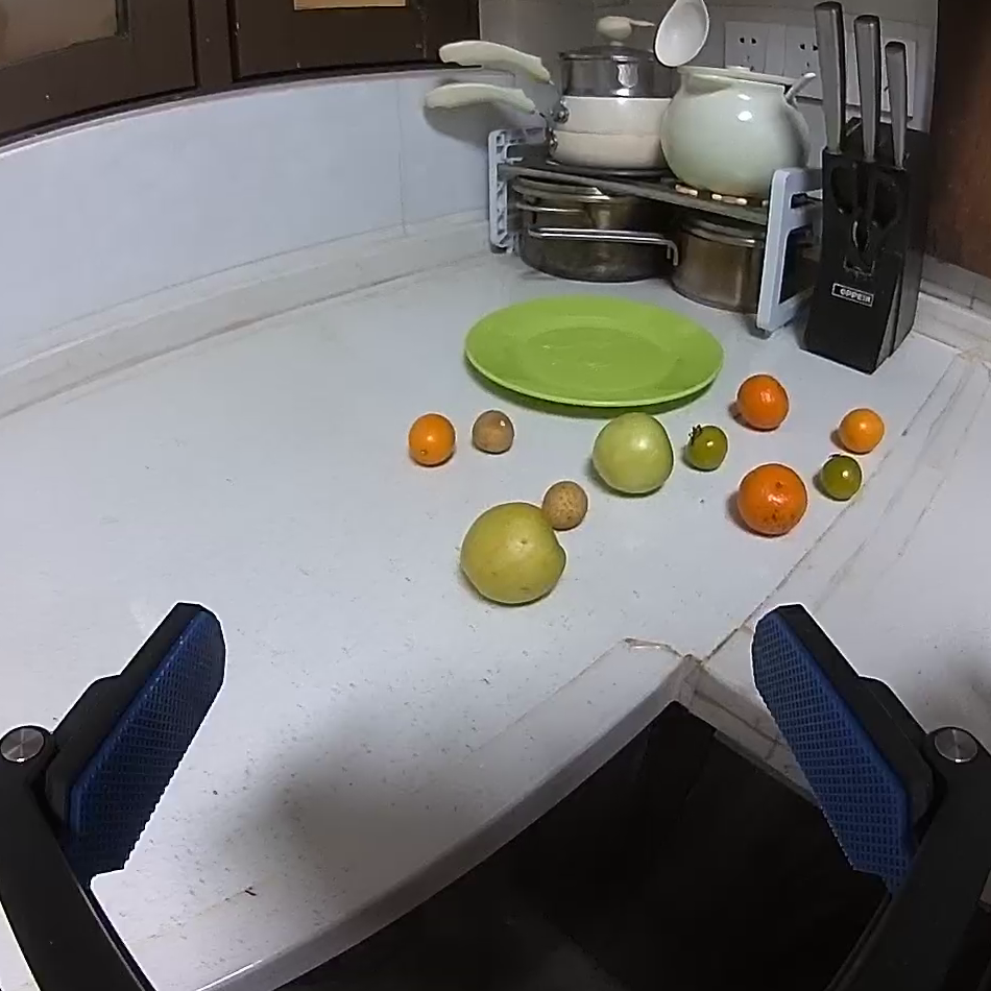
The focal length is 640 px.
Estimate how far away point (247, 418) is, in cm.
48.6
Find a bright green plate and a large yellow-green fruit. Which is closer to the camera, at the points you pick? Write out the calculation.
Bright green plate: at (567, 352), depth ~ 56.2 cm
Large yellow-green fruit: at (509, 549), depth ~ 29.7 cm
Depths: 29.7 < 56.2
Closer: large yellow-green fruit
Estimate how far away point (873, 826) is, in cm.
5.9
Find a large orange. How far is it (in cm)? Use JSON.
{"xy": [770, 502], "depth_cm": 33.6}
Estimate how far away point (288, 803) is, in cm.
21.8
